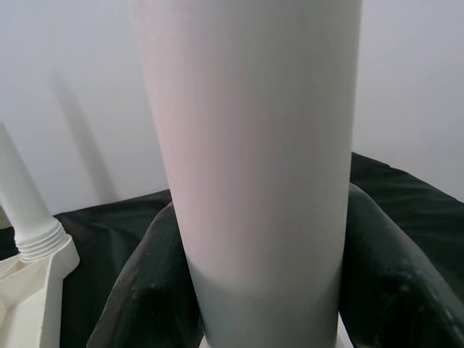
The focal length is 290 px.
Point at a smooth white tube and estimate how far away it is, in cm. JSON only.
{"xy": [258, 148], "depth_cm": 5.1}
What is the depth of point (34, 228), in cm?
42.3
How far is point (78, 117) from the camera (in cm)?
51.3
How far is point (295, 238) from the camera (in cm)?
5.4
